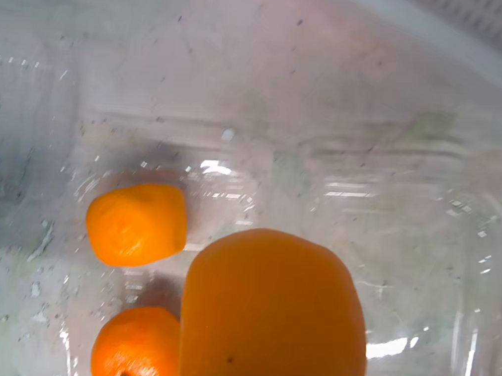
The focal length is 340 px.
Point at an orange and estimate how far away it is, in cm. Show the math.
Location: (274, 327)
Edge pixels: (180, 365), (365, 369)
Size in the image = √((365 − 180)² + (369 − 365)²) = 185 px
Physical size ≈ 4.7 cm
Distance from the camera = focal length × physical size ÷ size in the image = 340 × 4.7 ÷ 185 = 8.6 cm
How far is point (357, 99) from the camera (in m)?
0.29
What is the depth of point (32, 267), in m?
0.32
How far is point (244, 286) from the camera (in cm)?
8.5
